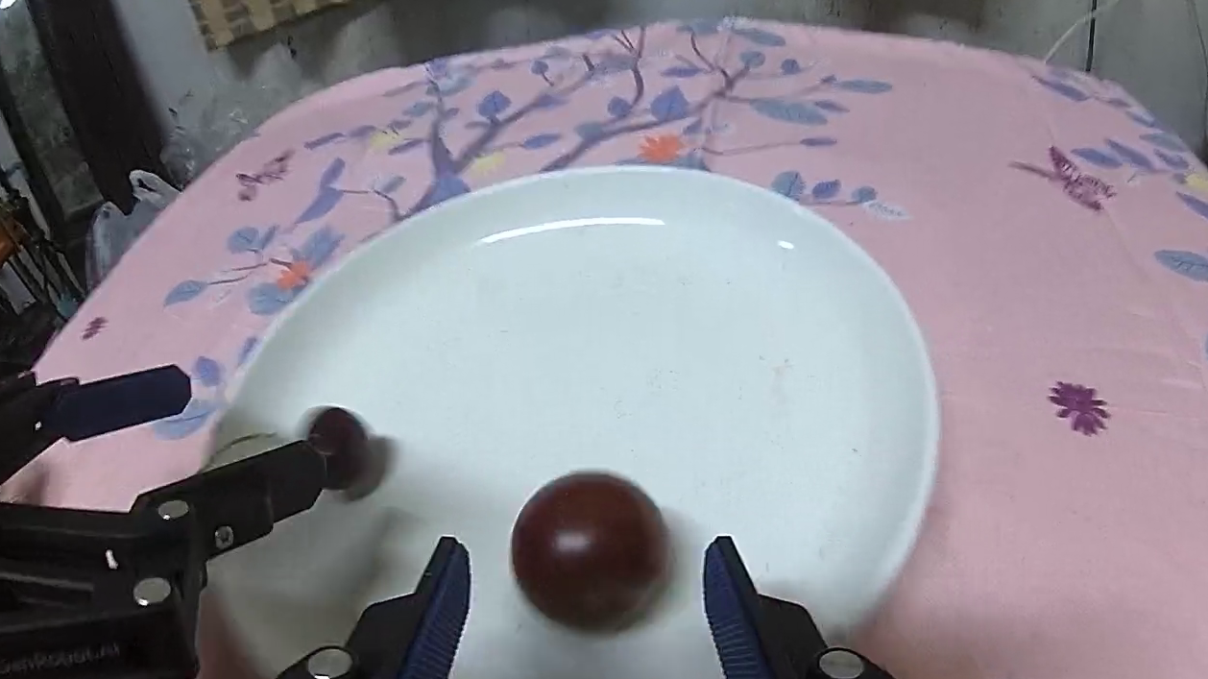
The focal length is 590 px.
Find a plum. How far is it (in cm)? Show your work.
Position in the image: (591, 564)
Edges: (510, 552), (671, 552)
Apparent size = 671 - 510 = 161 px
Actual size ≈ 4.1 cm
Depth = focal length × actual size / apparent size = 590 × 4.1 / 161 = 15.0 cm
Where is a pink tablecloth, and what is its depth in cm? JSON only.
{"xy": [1064, 286], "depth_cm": 20.3}
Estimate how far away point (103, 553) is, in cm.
7.9
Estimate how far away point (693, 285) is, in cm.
23.6
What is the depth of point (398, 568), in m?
0.181
